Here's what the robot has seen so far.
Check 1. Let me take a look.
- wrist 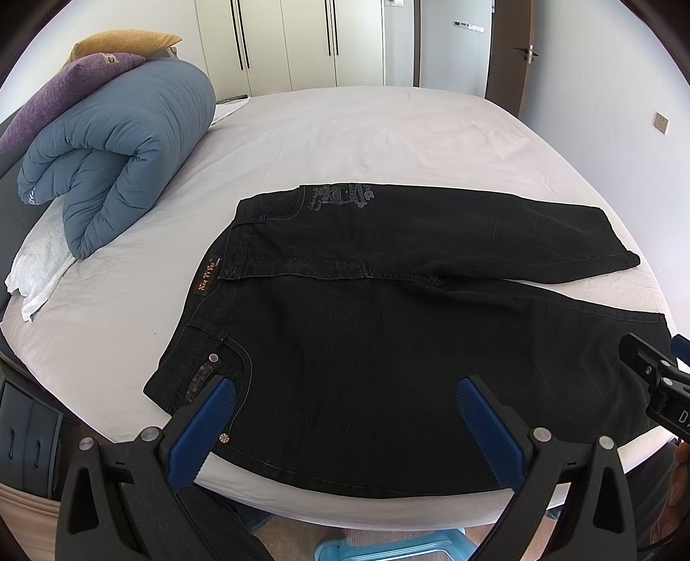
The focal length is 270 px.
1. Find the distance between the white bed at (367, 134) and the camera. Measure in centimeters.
64.4 cm
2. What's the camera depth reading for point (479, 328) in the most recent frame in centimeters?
26.2 cm
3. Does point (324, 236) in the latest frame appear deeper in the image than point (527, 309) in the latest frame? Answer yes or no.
Yes
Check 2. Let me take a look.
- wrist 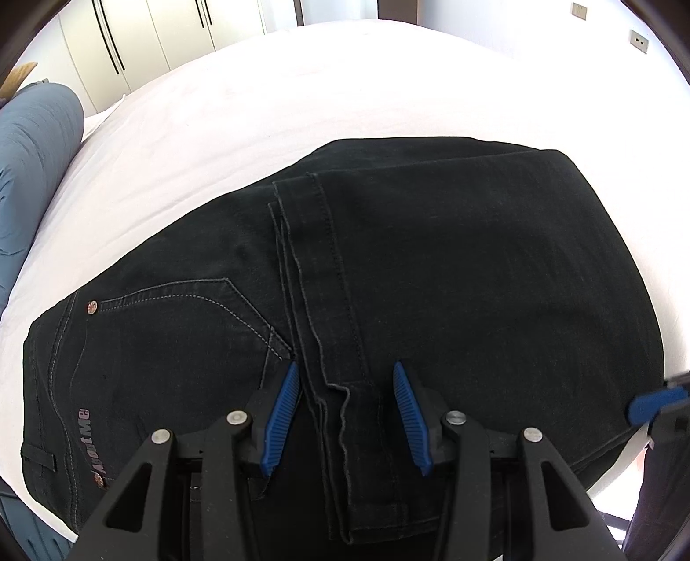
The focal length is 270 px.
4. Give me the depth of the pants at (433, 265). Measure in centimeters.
13.3 cm
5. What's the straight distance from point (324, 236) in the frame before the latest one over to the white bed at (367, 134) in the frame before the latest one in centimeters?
44.7 cm
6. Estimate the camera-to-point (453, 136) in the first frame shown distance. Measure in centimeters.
63.2 cm
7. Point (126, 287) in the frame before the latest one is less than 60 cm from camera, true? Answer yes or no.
Yes
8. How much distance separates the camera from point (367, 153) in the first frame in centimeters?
56.3 cm
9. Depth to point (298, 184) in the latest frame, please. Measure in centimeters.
15.9 cm
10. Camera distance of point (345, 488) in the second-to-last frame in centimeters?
18.0 cm
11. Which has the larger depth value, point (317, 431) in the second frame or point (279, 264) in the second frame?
Point (279, 264) in the second frame
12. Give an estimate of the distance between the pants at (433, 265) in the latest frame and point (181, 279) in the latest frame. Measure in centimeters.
14.9 cm
